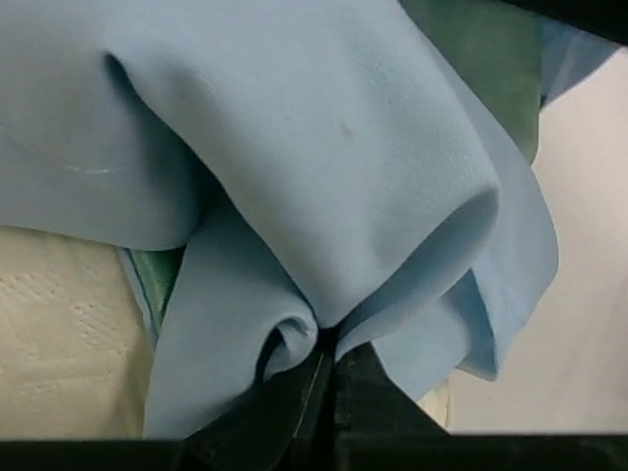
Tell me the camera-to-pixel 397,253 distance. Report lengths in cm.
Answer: Roughly 13.3 centimetres.
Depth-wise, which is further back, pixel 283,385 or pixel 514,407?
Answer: Pixel 514,407.
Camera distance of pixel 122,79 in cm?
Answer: Roughly 12.4 centimetres.
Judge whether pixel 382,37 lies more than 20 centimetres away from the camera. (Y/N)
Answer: N.
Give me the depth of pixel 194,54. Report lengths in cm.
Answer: Roughly 12.0 centimetres.
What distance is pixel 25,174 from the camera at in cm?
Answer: Roughly 13.4 centimetres.
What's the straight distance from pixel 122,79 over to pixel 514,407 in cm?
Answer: Roughly 29.1 centimetres.
